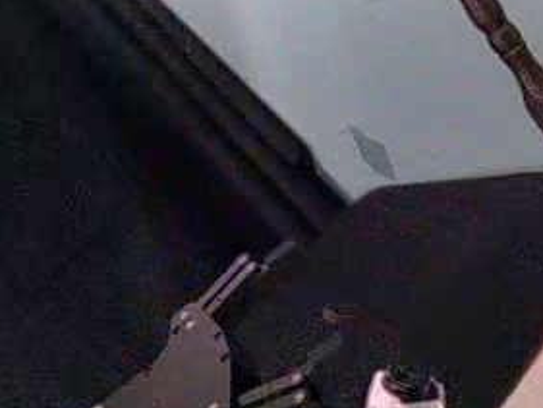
> Please tell me whether pixel <68, 277> or pixel <495, 281> is farther from the camera. Answer in JSON.
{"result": "pixel <68, 277>"}
> what is distance of pixel <534, 407> to the camera
Report lengths in millimetres. Answer in JSON.
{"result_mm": 370}
> Work out how far pixel <153, 258> is from the camera's viewpoint. Report lengths in millimetres. Answer in JSON.
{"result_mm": 914}
> Could you estimate how much farther pixel <460, 155> is from the camera than pixel <227, 372>? Report lengths in millimetres. Answer in JSON.
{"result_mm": 313}
> So how far is pixel <68, 277> from pixel <227, 372>? Report lengths in millimetres. Answer in JSON.
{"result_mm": 587}
> Would you say pixel <294, 18> sits under 2000 mm away from the camera? Answer in JSON.
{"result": true}
> What distance separates pixel <294, 18> from pixel <460, 155>? Report lengths in millimetres. Answer in JSON.
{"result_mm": 196}
